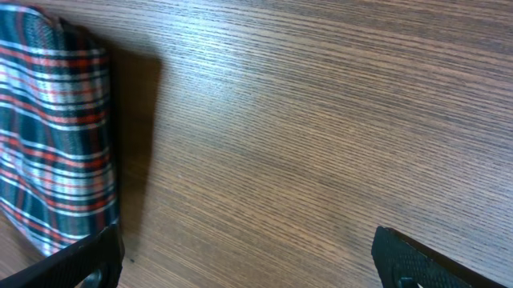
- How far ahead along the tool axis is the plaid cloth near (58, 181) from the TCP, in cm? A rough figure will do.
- Around 9cm forward.
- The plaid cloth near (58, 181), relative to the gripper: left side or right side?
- Easy: left.
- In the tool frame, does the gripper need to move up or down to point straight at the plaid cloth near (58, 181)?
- Move the gripper down.
